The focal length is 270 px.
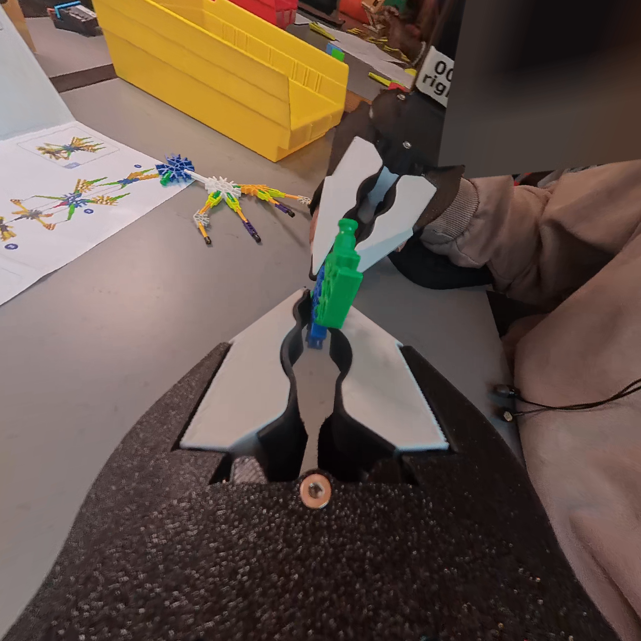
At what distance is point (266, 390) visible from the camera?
0.08m

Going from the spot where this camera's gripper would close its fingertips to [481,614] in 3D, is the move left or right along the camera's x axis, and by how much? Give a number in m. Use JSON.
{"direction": "right", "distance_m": 0.023}

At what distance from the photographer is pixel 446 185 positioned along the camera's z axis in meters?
0.18

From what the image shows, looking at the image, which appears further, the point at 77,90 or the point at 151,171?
the point at 77,90

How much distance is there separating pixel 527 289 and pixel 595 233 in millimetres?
92

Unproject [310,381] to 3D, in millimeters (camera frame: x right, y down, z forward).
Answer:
(-8, 46, 205)

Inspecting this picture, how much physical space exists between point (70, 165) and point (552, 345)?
0.49m

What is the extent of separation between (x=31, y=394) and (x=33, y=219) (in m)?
0.15

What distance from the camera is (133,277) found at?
0.690 feet

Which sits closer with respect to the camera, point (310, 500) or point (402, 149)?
point (310, 500)

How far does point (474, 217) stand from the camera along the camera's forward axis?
0.29 meters

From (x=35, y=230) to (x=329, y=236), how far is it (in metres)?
0.23

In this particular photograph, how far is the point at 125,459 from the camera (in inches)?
2.39

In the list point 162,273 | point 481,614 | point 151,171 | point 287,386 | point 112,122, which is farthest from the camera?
point 112,122

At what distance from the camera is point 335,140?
0.17 meters

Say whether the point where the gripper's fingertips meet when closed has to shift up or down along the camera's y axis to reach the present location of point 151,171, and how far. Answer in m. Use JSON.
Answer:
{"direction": "up", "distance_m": 0.148}

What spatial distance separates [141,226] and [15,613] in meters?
0.25

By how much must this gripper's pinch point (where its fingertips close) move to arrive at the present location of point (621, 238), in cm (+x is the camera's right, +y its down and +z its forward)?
(28.6, -6.3, 10.3)

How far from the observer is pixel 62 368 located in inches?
6.31

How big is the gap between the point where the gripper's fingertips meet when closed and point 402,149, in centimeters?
11.9

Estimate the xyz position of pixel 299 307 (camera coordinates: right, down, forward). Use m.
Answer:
(-0.009, -0.006, 0.118)

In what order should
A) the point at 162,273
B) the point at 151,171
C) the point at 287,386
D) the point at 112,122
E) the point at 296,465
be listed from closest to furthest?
1. the point at 287,386
2. the point at 296,465
3. the point at 162,273
4. the point at 151,171
5. the point at 112,122

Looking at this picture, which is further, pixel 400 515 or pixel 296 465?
pixel 296 465

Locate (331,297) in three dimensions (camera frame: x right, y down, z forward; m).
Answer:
(0.003, -0.007, 0.079)

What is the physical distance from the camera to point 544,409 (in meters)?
0.22

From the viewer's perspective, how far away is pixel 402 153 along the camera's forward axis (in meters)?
0.18

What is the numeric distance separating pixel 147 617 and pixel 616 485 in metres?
0.26
